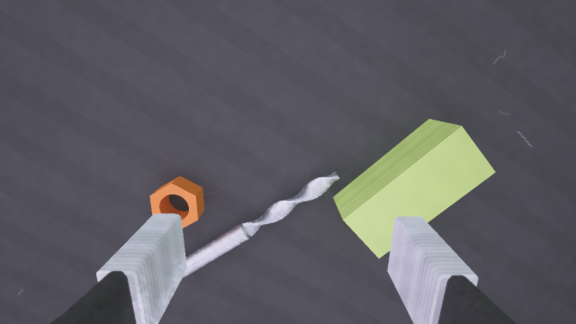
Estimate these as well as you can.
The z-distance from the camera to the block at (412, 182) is 13.7 cm.
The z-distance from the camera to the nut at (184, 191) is 15.5 cm.
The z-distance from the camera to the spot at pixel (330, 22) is 14.6 cm.
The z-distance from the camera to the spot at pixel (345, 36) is 14.8 cm.
